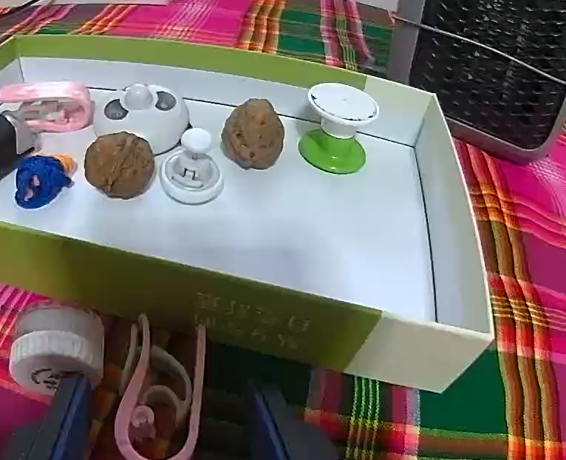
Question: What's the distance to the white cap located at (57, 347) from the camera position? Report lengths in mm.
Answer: around 102 mm

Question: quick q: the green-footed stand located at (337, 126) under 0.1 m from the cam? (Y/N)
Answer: N

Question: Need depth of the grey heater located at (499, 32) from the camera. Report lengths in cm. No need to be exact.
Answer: around 21 cm

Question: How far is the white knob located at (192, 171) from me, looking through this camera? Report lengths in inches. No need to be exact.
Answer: around 7 in

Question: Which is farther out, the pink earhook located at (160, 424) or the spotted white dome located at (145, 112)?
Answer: the spotted white dome

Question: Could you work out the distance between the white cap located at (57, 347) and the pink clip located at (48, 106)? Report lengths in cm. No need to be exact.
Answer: around 14 cm

